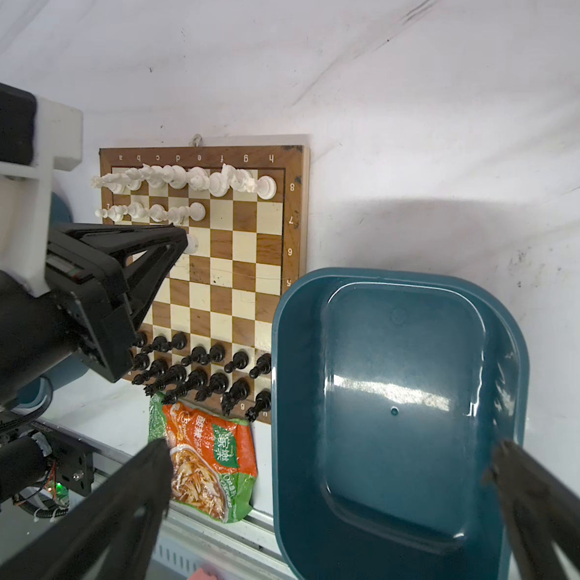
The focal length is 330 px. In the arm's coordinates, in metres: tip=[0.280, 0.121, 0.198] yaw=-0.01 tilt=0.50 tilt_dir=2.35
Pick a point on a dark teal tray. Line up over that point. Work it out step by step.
Dark teal tray: at (401, 350)
Going straight down, the gripper lands at: (408, 310)
Offset right in the image ≈ -0.005 m
Offset up in the image ≈ -0.033 m
Image right, in the arm's axes = (cos(yaw), sin(yaw)) = (cos(-0.01), sin(-0.01)) = (1.000, -0.010)
Image up, in the arm's axes = (-sin(yaw), cos(yaw)) = (0.010, 1.000)
Move = offset right × image right + offset up × image up = -0.005 × (1.000, -0.010) + (-0.033) × (0.010, 1.000) = (-0.005, -0.033) m
Target = tip + move = (0.280, 0.121) + (-0.005, -0.033) = (0.275, 0.088) m
Length of the move = √((-0.005)² + (-0.033)²) = 0.033 m
Lined up already (within 0.02 m)? 0.033 ≥ 0.02, so no
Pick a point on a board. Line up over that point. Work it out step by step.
Board: at (225, 285)
Going straight down, the gripper lands at: (408, 310)
Offset right in the image ≈ -0.169 m
Offset up in the image ≈ 0.010 m
Image right, in the arm's axes = (cos(yaw), sin(yaw)) = (cos(-0.01), sin(-0.01)) = (1.000, -0.010)
Image up, in the arm's axes = (-sin(yaw), cos(yaw)) = (0.010, 1.000)
Move = offset right × image right + offset up × image up = -0.169 × (1.000, -0.010) + 0.010 × (0.010, 1.000) = (-0.169, 0.012) m
Target = tip + move = (0.280, 0.121) + (-0.169, 0.012) = (0.111, 0.133) m
Length of the move = √((-0.169)² + 0.012²) = 0.169 m
Lined up already (within 0.02 m)? 0.169 ≥ 0.02, so no
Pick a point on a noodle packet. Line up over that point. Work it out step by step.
Noodle packet: at (212, 450)
Going straight down, the gripper lands at: (408, 310)
Offset right in the image ≈ -0.195 m
Offset up in the image ≈ -0.155 m
Image right, in the arm's axes = (cos(yaw), sin(yaw)) = (cos(-0.01), sin(-0.01)) = (1.000, -0.010)
Image up, in the arm's axes = (-sin(yaw), cos(yaw)) = (0.010, 1.000)
Move = offset right × image right + offset up × image up = -0.195 × (1.000, -0.010) + (-0.155) × (0.010, 1.000) = (-0.197, -0.153) m
Target = tip + move = (0.280, 0.121) + (-0.197, -0.153) = (0.083, -0.032) m
Length of the move = √((-0.197)² + (-0.153)²) = 0.249 m
Lined up already (within 0.02 m)? 0.249 ≥ 0.02, so no
